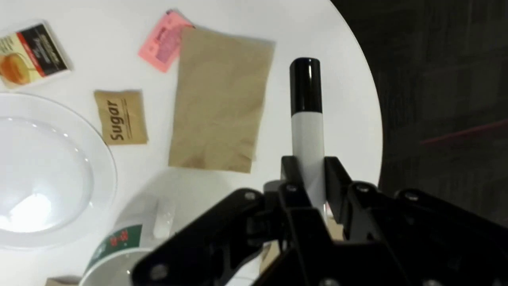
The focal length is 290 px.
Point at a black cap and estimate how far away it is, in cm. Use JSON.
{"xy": [304, 68], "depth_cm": 17.2}
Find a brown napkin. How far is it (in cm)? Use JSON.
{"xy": [224, 60], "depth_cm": 34.3}
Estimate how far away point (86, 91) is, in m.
0.320
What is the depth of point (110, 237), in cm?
31.8
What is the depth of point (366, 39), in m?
1.220
